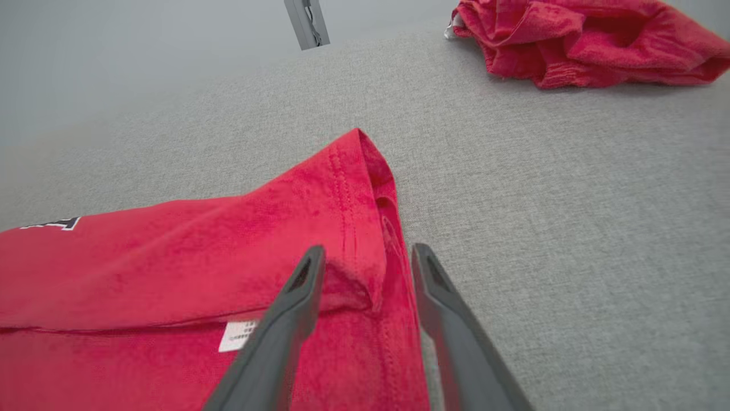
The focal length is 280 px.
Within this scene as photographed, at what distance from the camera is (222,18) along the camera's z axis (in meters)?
0.566

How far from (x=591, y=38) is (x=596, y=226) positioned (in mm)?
130

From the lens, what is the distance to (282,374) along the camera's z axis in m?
0.063

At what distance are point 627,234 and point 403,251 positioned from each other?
0.339 feet

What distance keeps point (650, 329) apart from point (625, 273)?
0.076ft

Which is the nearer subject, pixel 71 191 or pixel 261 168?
pixel 261 168

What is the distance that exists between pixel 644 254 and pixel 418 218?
3.97 inches

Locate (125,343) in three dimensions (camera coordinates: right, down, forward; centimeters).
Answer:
(-12.0, 7.0, 13.7)

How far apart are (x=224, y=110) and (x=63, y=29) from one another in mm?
635

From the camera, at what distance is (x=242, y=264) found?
0.461 feet

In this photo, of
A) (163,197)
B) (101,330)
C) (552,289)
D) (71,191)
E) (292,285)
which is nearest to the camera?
(292,285)

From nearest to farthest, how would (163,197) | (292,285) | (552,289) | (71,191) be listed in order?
(292,285) → (552,289) → (163,197) → (71,191)

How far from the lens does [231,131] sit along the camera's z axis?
0.825 ft

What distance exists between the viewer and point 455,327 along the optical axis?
0.071 meters

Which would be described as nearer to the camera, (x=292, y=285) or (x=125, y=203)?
(x=292, y=285)

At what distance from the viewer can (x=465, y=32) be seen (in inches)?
9.58

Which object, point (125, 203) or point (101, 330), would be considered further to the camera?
point (125, 203)

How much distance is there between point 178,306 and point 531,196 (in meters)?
0.188

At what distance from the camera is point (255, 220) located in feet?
0.481

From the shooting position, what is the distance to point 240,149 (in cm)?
22.8

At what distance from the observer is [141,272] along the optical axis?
149mm

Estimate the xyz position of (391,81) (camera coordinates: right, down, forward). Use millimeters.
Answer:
(24, -106, 244)

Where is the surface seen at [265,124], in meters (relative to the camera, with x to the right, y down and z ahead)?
(-0.086, -0.069, 0.244)
